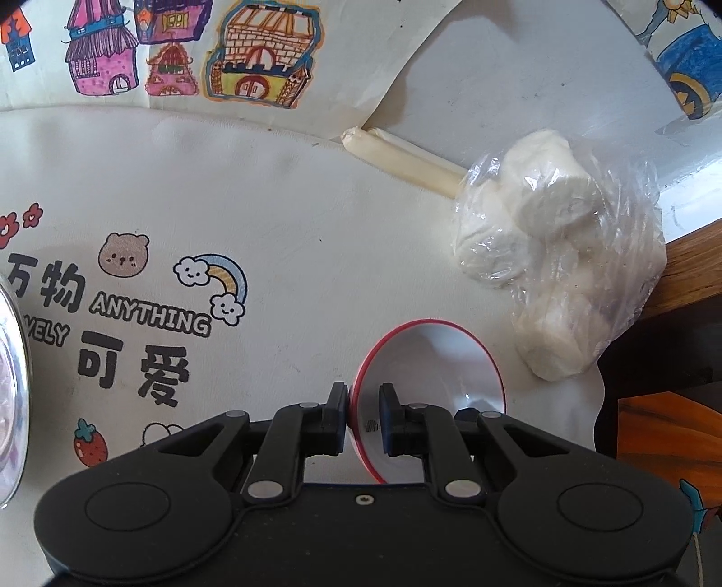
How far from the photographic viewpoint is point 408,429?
0.099 metres

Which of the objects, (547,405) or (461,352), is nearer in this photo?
(461,352)

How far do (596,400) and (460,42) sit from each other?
0.385 meters

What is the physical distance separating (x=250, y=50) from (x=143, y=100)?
0.108 m

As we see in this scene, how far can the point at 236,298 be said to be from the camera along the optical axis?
0.206 metres

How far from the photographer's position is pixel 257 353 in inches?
8.03

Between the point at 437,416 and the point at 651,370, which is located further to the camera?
the point at 651,370

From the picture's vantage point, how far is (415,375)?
0.169 meters

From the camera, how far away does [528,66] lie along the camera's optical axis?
0.176 metres

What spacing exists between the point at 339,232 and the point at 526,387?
218 millimetres

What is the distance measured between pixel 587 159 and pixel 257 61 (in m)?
0.240

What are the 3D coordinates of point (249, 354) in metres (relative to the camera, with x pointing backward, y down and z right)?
(-0.201, 0.027, -0.072)

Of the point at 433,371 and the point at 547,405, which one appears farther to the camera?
the point at 547,405

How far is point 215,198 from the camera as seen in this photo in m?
0.214

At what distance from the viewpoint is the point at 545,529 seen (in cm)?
4.4

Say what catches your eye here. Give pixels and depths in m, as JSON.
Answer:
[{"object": "small white red-rimmed bowl", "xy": [429, 366], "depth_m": 0.172}, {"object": "printed white tablecloth", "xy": [271, 235], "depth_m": 0.226}]

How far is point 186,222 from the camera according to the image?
0.665 feet

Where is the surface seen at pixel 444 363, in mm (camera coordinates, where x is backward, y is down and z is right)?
(-174, 28, 42)
